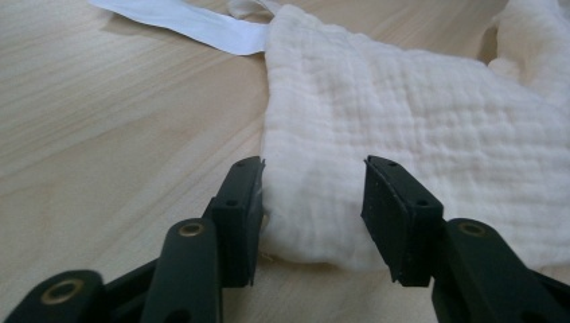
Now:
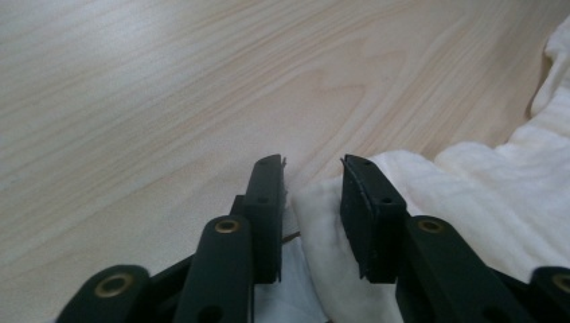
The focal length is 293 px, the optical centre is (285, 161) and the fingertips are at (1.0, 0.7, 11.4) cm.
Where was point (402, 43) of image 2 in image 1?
[350, 24]
